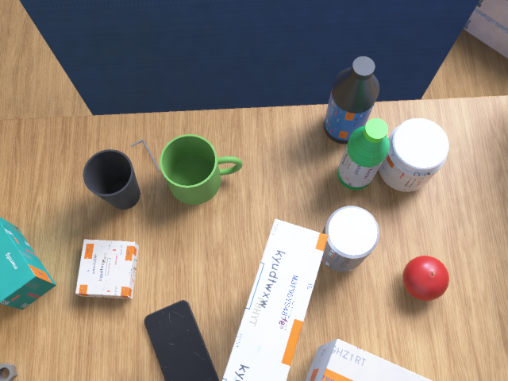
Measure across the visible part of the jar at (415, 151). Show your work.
Physical size ≈ 11.7 cm
Edges: (403, 190), (426, 120)
Size in the image = √((426 - 403)² + (190 - 120)²) = 74 px
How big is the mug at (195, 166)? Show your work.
Physical size ≈ 10.5 cm
Edges: (170, 142), (218, 188)
Size in the image = √((218 - 170)² + (188 - 142)²) = 66 px
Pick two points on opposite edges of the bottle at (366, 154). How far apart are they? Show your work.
Physical size ≈ 5.4 cm
Edges: (347, 145), (382, 162)
Size in the image = √((382 - 347)² + (162 - 145)²) = 39 px
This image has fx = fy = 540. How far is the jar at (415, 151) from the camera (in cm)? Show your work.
Depth = focal length · physical size / size in the image = 540 · 11.7 / 74 = 85.4 cm
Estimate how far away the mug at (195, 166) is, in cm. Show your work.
Depth = focal length · physical size / size in the image = 540 · 10.5 / 66 = 85.9 cm
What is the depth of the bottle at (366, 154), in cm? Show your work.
Depth = focal length · physical size / size in the image = 540 · 5.4 / 39 = 74.8 cm
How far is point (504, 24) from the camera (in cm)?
178.4
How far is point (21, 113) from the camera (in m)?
1.847
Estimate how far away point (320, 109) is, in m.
0.917
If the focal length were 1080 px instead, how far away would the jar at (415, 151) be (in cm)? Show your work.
Depth = focal length · physical size / size in the image = 1080 · 11.7 / 74 = 170.8 cm
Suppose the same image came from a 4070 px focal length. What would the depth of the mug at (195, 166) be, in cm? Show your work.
Depth = focal length · physical size / size in the image = 4070 · 10.5 / 66 = 647.5 cm
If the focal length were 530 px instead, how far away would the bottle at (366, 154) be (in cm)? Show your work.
Depth = focal length · physical size / size in the image = 530 · 5.4 / 39 = 73.4 cm
